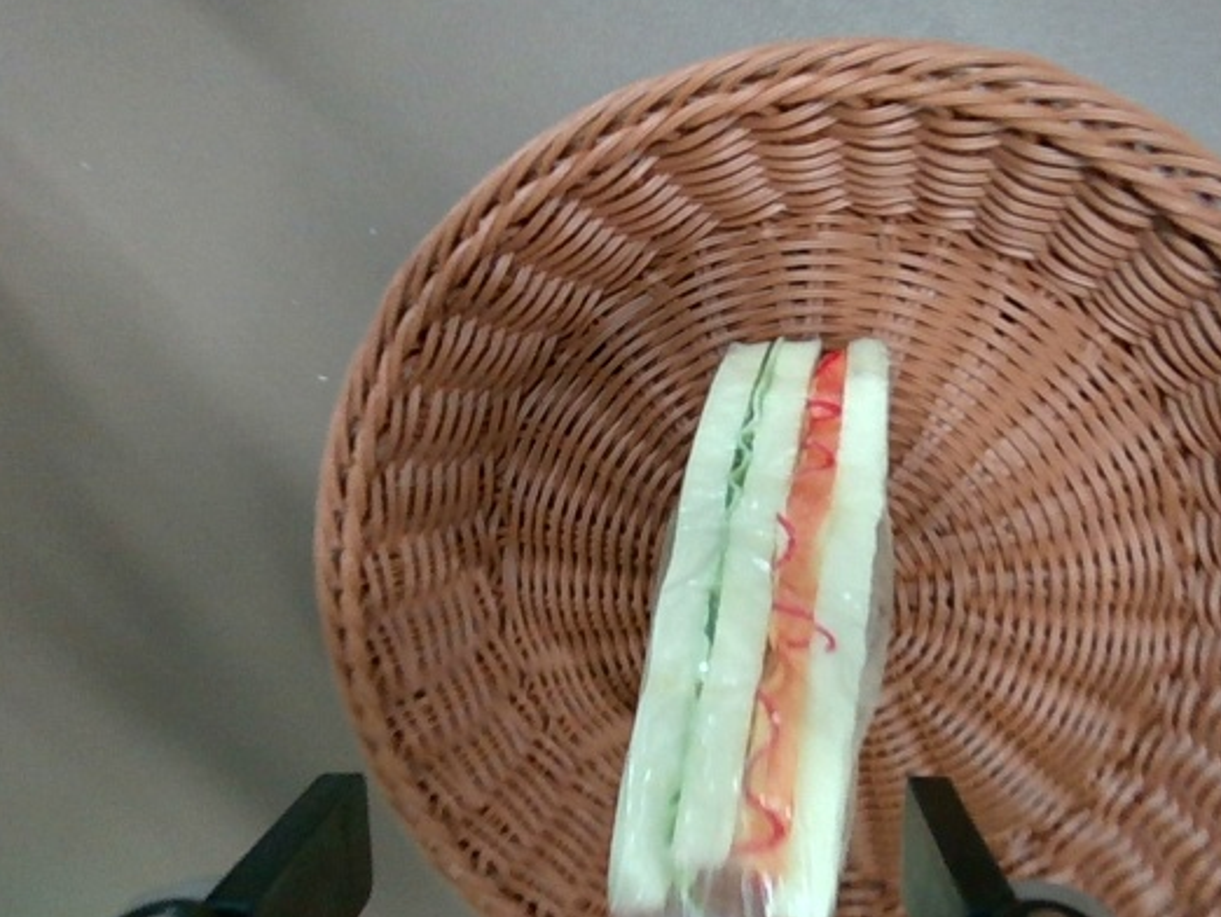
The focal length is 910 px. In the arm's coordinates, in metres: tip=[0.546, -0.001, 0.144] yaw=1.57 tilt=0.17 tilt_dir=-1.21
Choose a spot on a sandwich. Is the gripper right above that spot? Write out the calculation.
Sandwich: at (761, 651)
Going straight down, the gripper lands at: (678, 704)
Gap right in the picture ≈ 0.017 m
Gap up in the picture ≈ 0.009 m
Picture right, in the arm's axes = (cos(yaw), sin(yaw)) = (cos(1.57), sin(1.57)) = (0.001, 1.000)
Picture up, in the arm's axes = (-sin(yaw), cos(yaw)) = (-1.000, 0.001)
Move = gap right × picture right + gap up × picture up = 0.017 × (0.001, 1.000) + 0.009 × (-1.000, 0.001) = (-0.009, 0.017) m
Goal = tip + move = (0.546, -0.001) + (-0.009, 0.017) = (0.537, 0.016) m
Length of the move = √((-0.009)² + 0.017²) = 0.019 m
Lined up (within 0.02 m)? 0.019 < 0.02, so yes
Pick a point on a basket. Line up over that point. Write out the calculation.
Basket: at (1126, 396)
Going straight down, the gripper lands at: (678, 704)
Gap right in the picture ≈ 0.113 m
Gap up in the picture ≈ 0.057 m
Picture right, in the arm's axes = (cos(yaw), sin(yaw)) = (cos(1.57), sin(1.57)) = (0.001, 1.000)
Picture up, in the arm's axes = (-sin(yaw), cos(yaw)) = (-1.000, 0.001)
Move = gap right × picture right + gap up × picture up = 0.113 × (0.001, 1.000) + 0.057 × (-1.000, 0.001) = (-0.057, 0.113) m
Goal = tip + move = (0.546, -0.001) + (-0.057, 0.113) = (0.489, 0.112) m
Length of the move = √((-0.057)² + 0.113²) = 0.127 m
Lined up already (within 0.02 m)? 0.127 ≥ 0.02, so no
